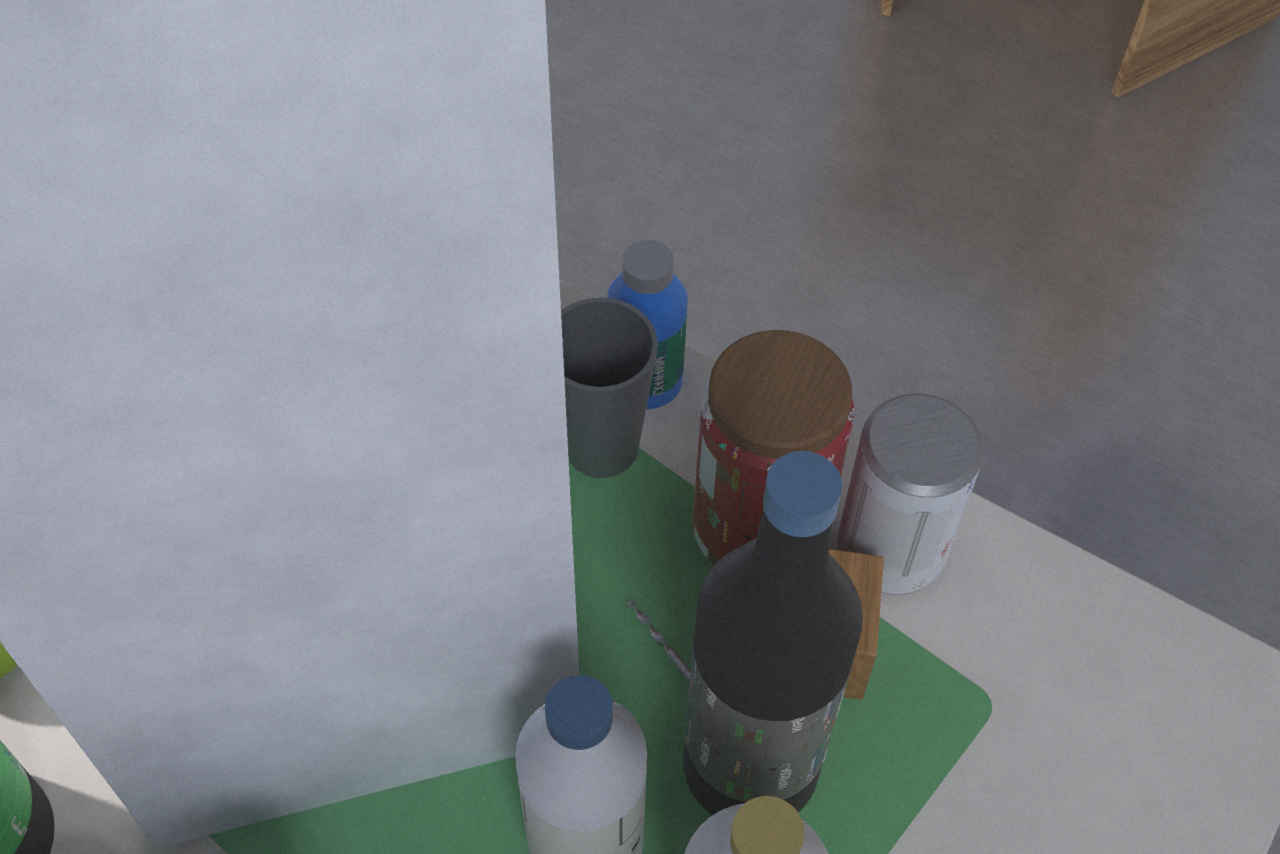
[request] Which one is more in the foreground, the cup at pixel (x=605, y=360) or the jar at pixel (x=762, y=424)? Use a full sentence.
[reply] In the comparison between the cup at pixel (x=605, y=360) and the jar at pixel (x=762, y=424), the closer to the camera is the jar.
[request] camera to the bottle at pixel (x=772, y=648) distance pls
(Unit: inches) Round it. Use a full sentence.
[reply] The bottle at pixel (x=772, y=648) lies at roughly 27 inches from the camera.
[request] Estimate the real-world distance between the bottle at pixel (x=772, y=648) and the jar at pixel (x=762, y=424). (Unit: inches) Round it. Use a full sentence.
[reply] distance from the bottle at pixel (x=772, y=648) to the jar at pixel (x=762, y=424) is roughly 6 inches
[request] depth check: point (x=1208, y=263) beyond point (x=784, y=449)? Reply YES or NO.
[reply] YES
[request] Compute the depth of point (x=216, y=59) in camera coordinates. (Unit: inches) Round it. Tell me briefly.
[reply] Point (x=216, y=59) is at a depth of 17 inches.
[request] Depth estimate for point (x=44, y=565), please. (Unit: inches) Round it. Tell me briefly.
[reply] The depth of point (x=44, y=565) is 24 inches.
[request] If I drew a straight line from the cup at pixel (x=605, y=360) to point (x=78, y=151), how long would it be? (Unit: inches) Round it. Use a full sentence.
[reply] The distance of the cup at pixel (x=605, y=360) from point (x=78, y=151) is about 21 inches.
